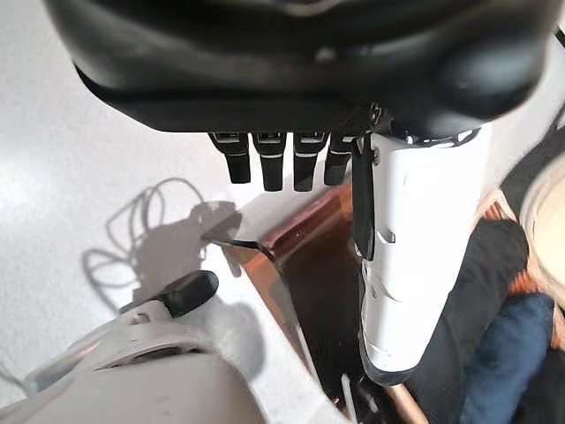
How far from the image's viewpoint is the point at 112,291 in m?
0.512

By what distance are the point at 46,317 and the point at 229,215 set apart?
0.348 m

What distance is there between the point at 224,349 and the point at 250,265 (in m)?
0.164

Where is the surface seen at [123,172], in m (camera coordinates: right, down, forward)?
(-0.325, -0.069, 0.561)

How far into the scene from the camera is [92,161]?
54.9cm

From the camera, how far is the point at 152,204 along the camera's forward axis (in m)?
0.564

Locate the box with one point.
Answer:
(310,264)

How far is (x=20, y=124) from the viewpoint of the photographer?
52.4 cm

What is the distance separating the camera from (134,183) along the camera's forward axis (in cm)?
56.3

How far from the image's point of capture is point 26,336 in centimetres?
46.2

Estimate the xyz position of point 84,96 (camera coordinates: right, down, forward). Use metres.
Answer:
(-0.412, -0.224, 0.575)

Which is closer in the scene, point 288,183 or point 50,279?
point 50,279

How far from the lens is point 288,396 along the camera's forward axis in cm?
57.3

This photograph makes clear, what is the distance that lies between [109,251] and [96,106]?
0.971 feet

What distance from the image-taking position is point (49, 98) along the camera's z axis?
0.552 metres

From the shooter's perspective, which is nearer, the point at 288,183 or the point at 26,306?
the point at 26,306

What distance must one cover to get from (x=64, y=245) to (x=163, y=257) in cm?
16.4
